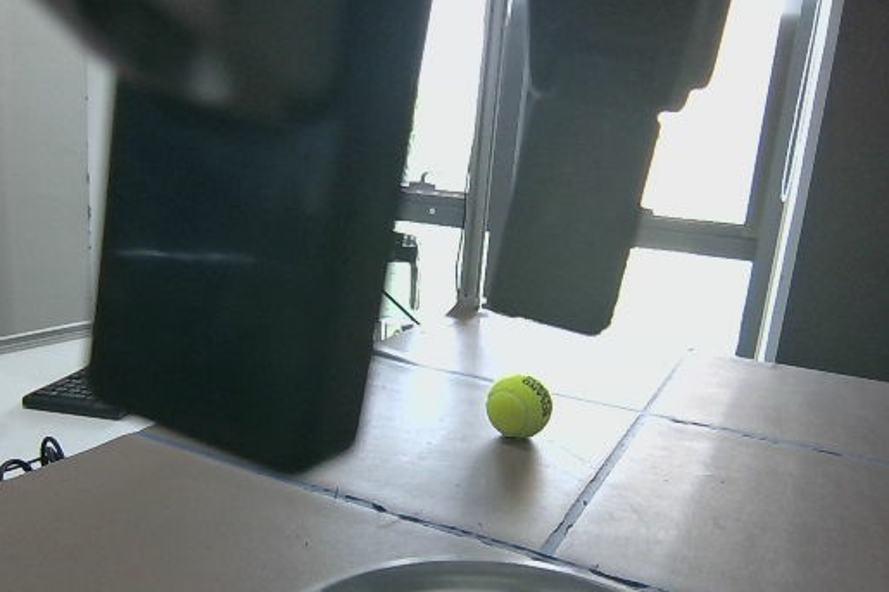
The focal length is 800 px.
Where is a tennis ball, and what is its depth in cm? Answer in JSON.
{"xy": [518, 401], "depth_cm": 79.6}
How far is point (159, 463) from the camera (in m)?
0.691
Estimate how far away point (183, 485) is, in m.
0.654
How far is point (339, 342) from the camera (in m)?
0.097
